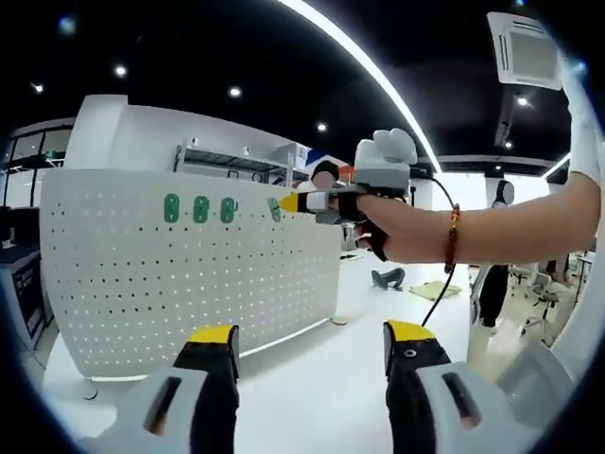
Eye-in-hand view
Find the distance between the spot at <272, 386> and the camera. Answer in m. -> 0.286 m from the camera.
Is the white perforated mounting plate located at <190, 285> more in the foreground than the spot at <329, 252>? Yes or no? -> Yes.
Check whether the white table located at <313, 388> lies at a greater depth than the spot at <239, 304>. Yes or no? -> No.
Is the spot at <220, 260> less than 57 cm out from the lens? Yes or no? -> Yes.
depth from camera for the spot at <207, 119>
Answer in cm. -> The camera is 234.7 cm from the spot at <207, 119>.
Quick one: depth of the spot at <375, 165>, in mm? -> Roughly 205 mm from the viewpoint.
